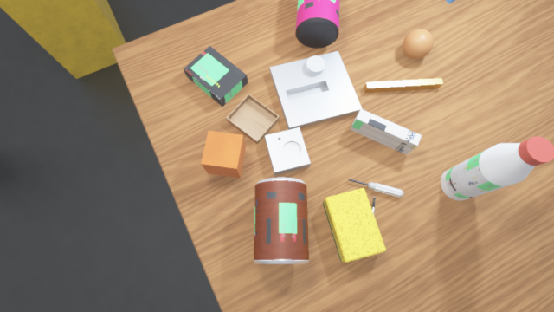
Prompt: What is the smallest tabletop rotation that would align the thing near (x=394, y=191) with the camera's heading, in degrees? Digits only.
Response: 77

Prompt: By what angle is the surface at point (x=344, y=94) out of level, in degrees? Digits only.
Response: 0

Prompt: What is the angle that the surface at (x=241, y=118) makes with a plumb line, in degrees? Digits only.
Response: 90

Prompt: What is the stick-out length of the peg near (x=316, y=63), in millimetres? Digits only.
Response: 11

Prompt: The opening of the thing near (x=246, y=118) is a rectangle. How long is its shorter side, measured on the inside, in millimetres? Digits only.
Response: 54

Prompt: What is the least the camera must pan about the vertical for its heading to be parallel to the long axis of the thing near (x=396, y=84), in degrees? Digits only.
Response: 83

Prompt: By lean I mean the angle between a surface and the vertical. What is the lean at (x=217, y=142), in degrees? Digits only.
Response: 90

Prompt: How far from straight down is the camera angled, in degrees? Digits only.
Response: 19

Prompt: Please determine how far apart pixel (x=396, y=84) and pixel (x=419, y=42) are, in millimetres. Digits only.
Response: 78

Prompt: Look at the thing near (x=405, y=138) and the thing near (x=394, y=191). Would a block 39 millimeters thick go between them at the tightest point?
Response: Yes

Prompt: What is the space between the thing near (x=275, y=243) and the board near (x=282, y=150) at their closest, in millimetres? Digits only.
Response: 21

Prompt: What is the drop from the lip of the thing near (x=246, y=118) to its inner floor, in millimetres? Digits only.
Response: 12

